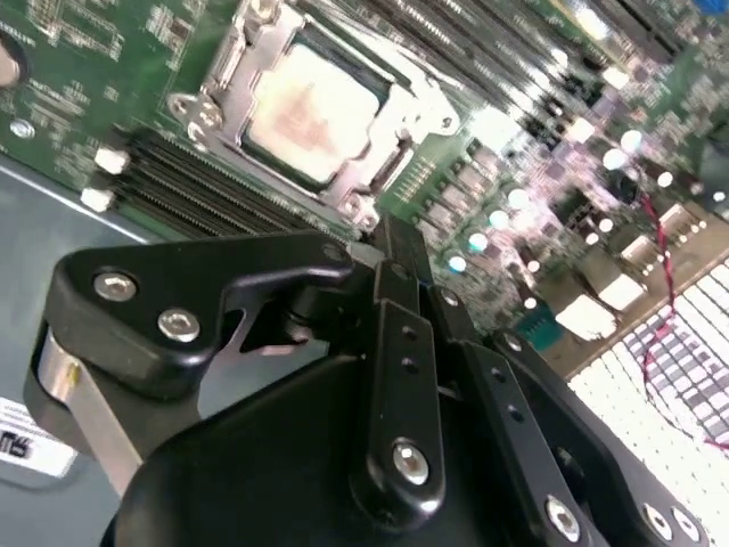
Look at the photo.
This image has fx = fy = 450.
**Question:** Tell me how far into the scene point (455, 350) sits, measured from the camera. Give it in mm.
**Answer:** I'd estimate 100 millimeters.

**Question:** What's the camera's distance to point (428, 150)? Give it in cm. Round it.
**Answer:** Approximately 19 centimeters.

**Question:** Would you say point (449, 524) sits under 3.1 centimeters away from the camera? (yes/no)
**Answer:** No.

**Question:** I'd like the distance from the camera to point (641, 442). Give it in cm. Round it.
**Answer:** It's about 17 centimeters away.

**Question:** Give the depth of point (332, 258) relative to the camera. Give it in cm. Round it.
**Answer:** 11 centimeters or so.

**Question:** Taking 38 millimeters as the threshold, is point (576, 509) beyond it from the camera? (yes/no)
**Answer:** Yes.

